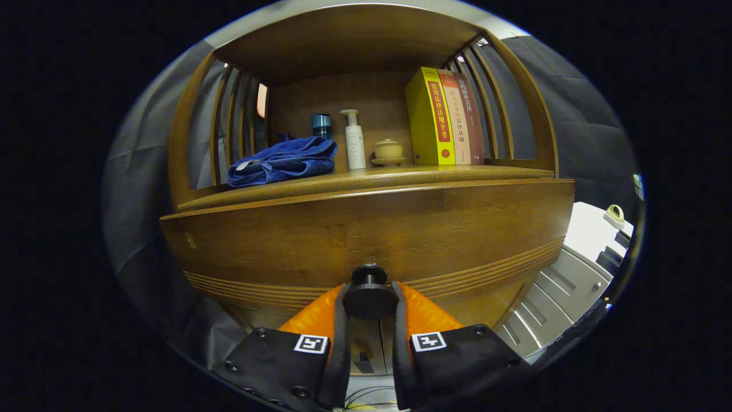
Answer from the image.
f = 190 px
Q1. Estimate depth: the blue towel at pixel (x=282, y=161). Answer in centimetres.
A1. 24.2

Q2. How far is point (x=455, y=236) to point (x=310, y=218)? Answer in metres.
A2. 0.115

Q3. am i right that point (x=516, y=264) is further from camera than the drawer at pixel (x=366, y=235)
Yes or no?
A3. yes

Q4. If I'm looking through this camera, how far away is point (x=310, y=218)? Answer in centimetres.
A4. 13.0

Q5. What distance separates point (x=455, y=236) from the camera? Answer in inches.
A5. 5.6

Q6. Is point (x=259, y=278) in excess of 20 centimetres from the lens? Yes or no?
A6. no

